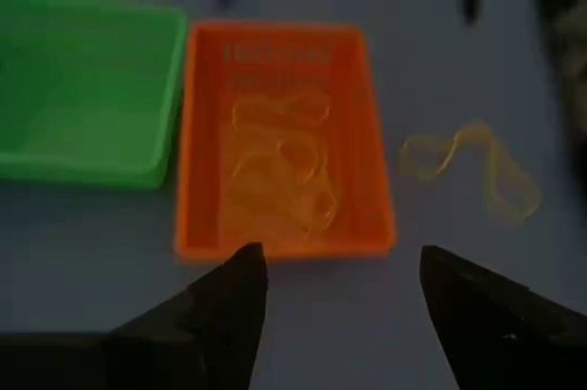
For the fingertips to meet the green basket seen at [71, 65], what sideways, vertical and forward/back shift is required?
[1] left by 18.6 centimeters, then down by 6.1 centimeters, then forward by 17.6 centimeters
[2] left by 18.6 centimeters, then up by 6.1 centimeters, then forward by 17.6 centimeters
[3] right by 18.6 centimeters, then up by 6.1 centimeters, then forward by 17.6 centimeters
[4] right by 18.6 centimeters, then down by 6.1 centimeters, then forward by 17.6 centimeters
2
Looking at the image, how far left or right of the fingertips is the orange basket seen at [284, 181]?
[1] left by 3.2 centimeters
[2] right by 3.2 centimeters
1
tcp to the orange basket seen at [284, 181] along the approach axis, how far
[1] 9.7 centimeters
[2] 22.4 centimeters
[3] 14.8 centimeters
3
